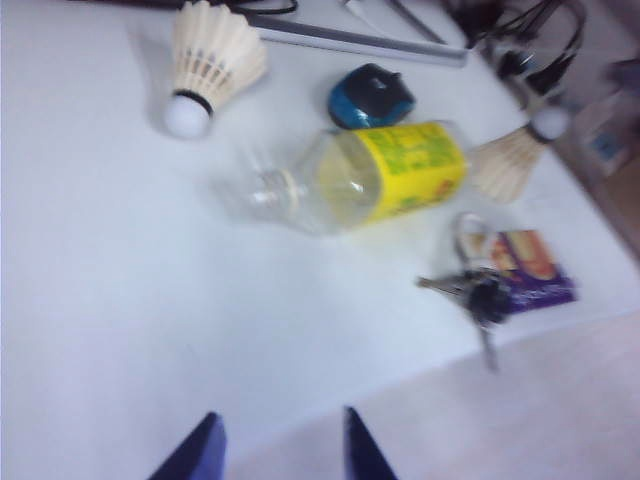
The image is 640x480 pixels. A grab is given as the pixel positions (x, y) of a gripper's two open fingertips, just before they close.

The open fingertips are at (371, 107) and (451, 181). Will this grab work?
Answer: No

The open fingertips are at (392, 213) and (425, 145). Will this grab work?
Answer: No

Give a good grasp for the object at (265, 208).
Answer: [[312, 132], [406, 224]]

